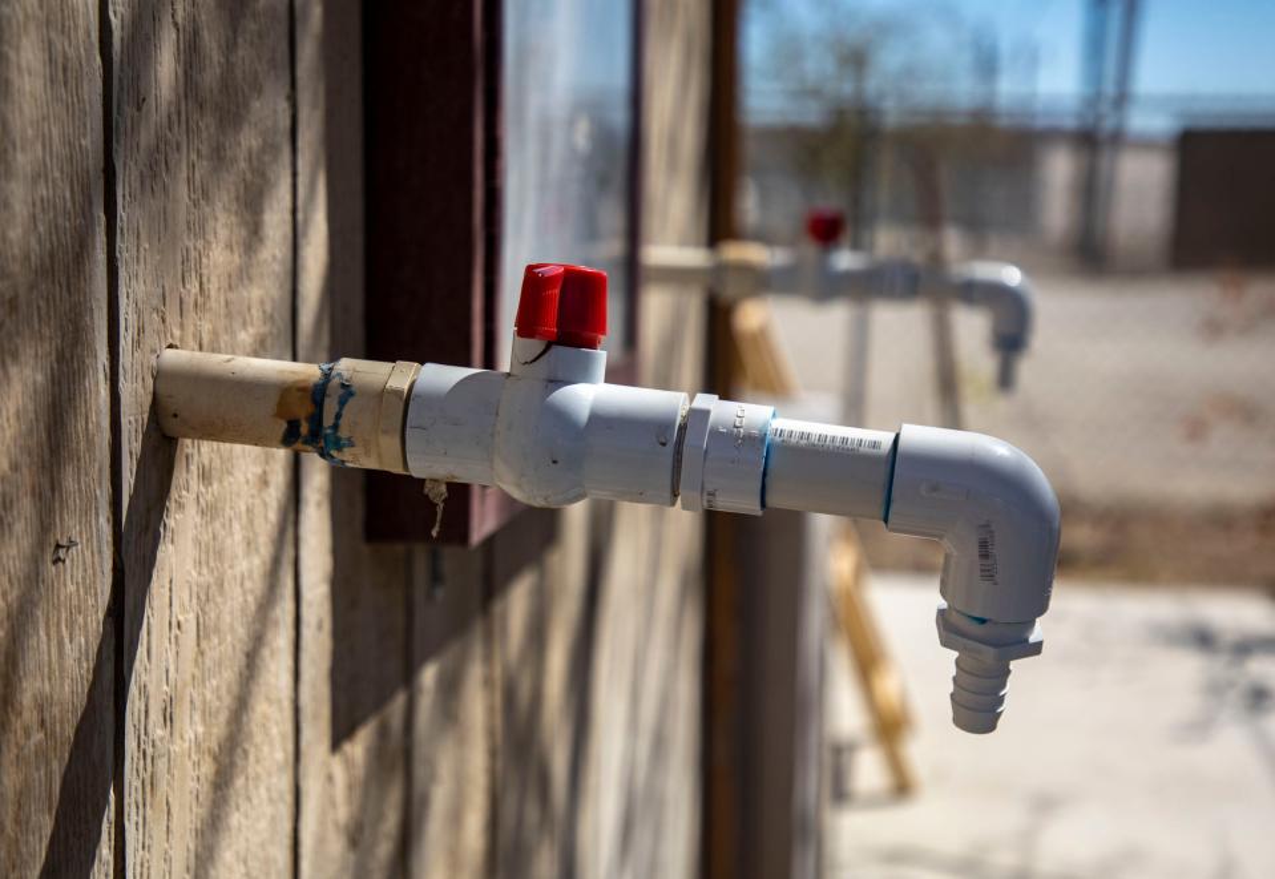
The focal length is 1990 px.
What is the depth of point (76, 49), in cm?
55.8
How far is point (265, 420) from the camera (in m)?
0.617
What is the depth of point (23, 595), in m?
0.548
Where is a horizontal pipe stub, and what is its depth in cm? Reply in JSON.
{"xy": [287, 404], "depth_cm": 61.9}
